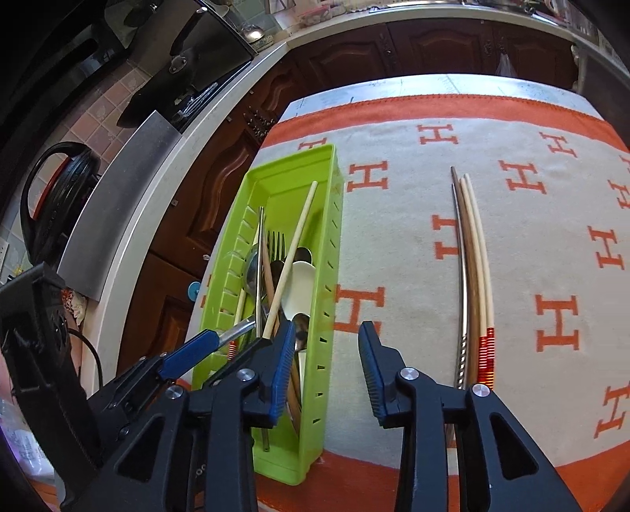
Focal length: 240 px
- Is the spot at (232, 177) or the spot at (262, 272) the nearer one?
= spot at (262, 272)
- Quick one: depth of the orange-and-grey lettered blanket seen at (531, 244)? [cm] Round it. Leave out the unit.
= 15
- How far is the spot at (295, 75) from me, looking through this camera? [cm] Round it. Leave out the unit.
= 65
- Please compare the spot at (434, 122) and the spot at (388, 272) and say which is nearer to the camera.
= spot at (388, 272)
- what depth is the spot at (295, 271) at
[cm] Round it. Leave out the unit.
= 20
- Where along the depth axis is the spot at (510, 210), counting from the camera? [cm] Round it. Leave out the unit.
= 17
